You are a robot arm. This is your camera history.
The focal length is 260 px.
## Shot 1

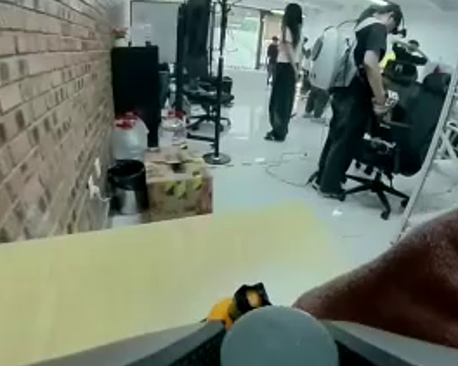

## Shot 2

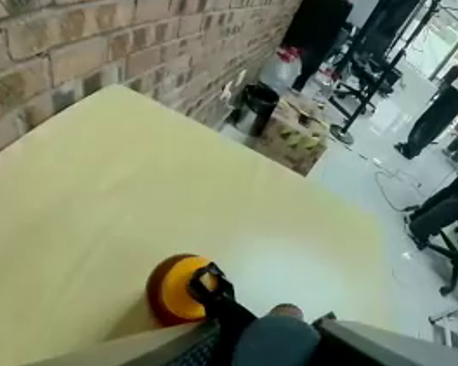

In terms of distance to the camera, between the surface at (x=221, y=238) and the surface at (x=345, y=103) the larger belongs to the surface at (x=345, y=103).
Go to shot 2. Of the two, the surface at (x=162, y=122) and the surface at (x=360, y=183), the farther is the surface at (x=360, y=183).
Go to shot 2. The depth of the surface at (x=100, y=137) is 0.4 meters.
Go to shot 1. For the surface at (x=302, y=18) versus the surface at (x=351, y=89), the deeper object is the surface at (x=302, y=18).
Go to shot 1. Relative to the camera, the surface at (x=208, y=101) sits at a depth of 3.1 meters.
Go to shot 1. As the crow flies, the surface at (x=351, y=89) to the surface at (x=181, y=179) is 1.3 meters.
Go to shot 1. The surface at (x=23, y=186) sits 0.6 meters from the camera.
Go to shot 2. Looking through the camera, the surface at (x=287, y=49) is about 1.9 meters away.
